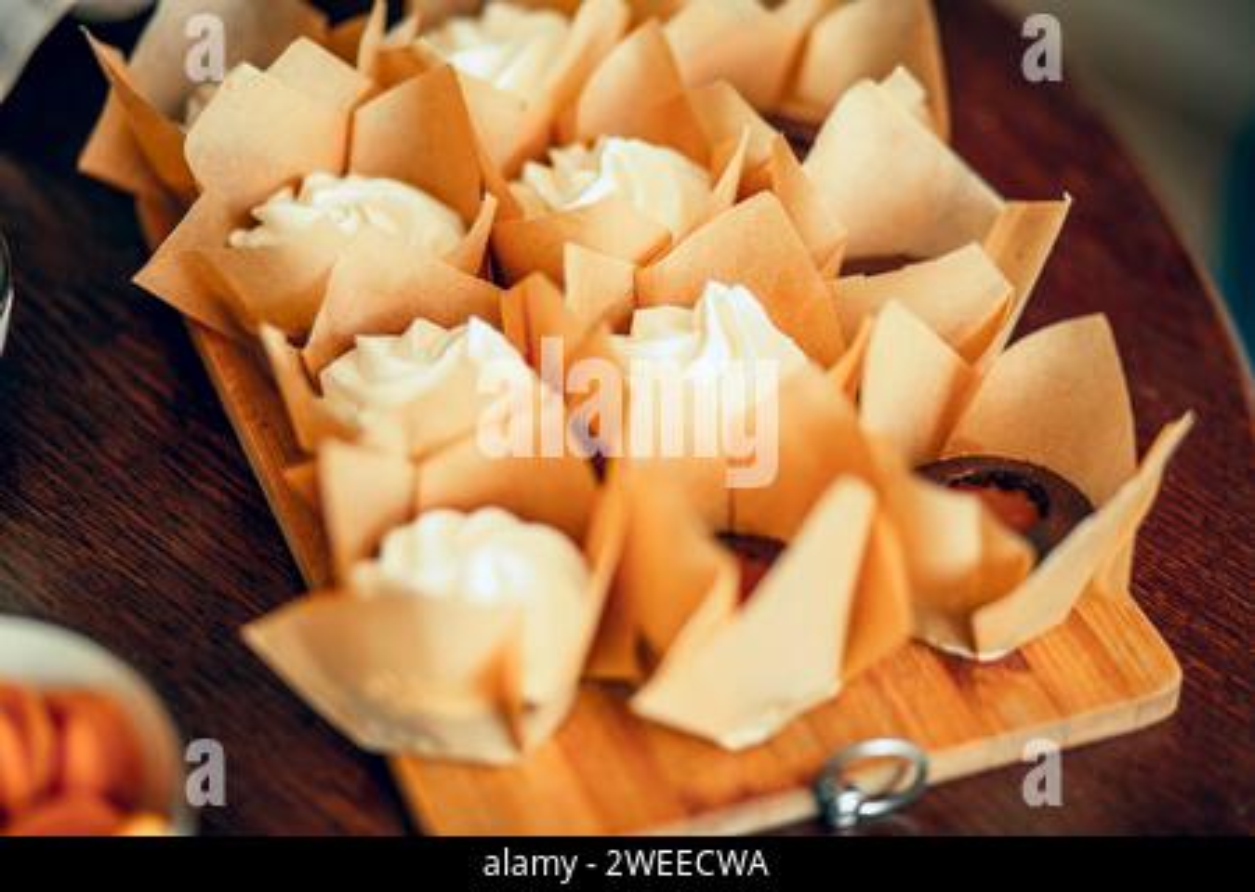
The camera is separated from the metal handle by 71 centimetres.
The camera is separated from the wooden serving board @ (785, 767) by 71 centimetres.
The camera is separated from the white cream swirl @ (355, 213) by 81 centimetres.
